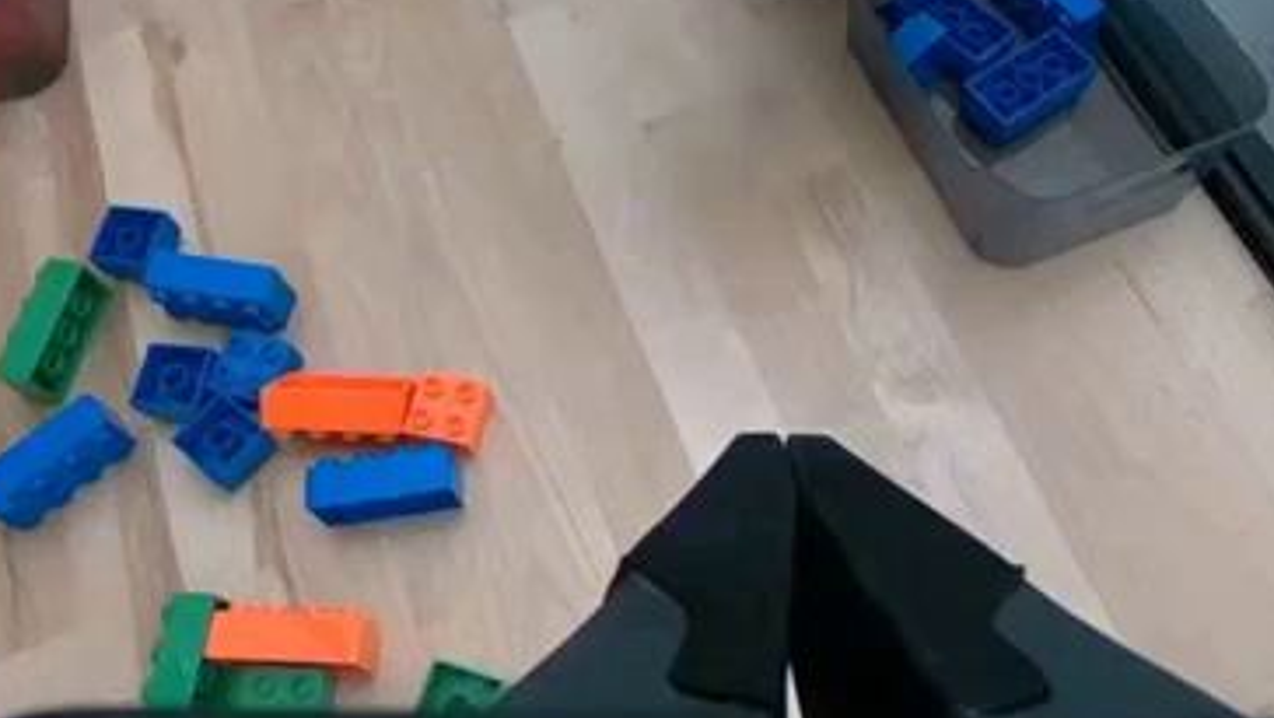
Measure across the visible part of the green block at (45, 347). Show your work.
Physical size ≈ 6.6 cm
Endpoints: (23, 394), (83, 268)
Apparent size = sqrt((83 - 23)^2 + (394 - 268)^2) = 140 px
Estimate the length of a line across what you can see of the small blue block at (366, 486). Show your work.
Physical size ≈ 6.9 cm
Endpoints: (304, 496), (457, 473)
Apparent size = sqrt((457 - 304)^2 + (496 - 473)^2) = 155 px
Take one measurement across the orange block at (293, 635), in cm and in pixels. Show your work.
Physical size ≈ 6.9 cm
Endpoints: (213, 630), (377, 642)
Apparent size = sqrt((377 - 213)^2 + (642 - 630)^2) = 164 px
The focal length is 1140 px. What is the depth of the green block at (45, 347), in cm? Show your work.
Distance = focal length * physical size / apparent size = 1140 * 6.6 / 140 = 53.7 cm
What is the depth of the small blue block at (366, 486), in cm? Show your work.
Distance = focal length * physical size / apparent size = 1140 * 6.9 / 155 = 50.7 cm
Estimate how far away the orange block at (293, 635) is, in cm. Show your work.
Distance = focal length * physical size / apparent size = 1140 * 6.9 / 164 = 48.0 cm
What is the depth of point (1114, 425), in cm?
52.9
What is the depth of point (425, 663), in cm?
49.0
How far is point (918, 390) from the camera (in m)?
0.541
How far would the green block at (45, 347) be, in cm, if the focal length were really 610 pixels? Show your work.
Distance = focal length * physical size / apparent size = 610 * 6.6 / 140 = 28.8 cm
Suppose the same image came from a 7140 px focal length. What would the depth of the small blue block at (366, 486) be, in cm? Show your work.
Distance = focal length * physical size / apparent size = 7140 * 6.9 / 155 = 317.8 cm
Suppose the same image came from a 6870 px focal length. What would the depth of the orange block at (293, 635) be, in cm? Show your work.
Distance = focal length * physical size / apparent size = 6870 * 6.9 / 164 = 289.0 cm
